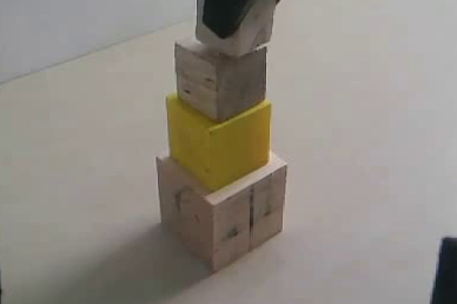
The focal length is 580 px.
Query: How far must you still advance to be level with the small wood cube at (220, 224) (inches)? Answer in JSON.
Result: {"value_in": 11.8}
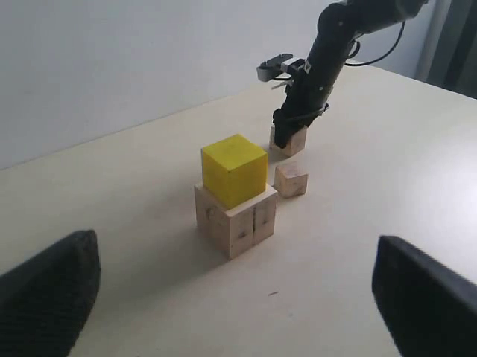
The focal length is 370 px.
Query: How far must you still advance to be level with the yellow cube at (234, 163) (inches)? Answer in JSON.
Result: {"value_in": 11.8}
